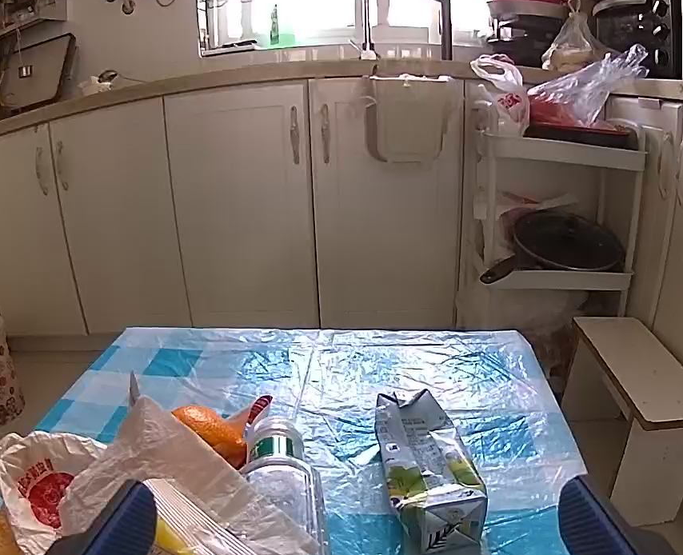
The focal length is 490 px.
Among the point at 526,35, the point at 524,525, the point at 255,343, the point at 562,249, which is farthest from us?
the point at 526,35

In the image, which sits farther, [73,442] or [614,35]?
[614,35]

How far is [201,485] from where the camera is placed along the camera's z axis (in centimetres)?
25.0

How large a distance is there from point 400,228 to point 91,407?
35.65 inches

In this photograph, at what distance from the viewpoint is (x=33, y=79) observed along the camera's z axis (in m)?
1.480

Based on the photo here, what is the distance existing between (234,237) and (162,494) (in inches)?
41.73

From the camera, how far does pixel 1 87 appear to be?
4.799ft

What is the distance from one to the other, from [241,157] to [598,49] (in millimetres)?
974

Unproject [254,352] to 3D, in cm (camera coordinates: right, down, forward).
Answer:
(-9.6, 8.1, 53.3)

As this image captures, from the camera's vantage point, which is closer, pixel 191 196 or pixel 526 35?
pixel 191 196

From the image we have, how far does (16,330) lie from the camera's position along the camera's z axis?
54.59 inches

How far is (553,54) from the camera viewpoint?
3.650ft

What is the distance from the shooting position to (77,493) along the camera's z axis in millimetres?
249

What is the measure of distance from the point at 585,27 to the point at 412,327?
976mm

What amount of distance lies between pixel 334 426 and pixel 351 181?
85.2 cm

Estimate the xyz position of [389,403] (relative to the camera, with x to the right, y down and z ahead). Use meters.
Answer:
(0.035, 0.093, 0.357)

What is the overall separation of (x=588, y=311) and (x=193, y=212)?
100.7 centimetres

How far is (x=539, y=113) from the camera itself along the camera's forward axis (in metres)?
0.946

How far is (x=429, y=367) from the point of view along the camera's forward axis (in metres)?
0.490

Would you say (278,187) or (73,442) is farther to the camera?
(278,187)

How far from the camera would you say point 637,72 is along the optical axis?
876 mm

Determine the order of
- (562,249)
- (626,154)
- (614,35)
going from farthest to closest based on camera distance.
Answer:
(614,35), (562,249), (626,154)

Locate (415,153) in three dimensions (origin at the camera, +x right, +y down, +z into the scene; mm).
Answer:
(158, -274, 1047)
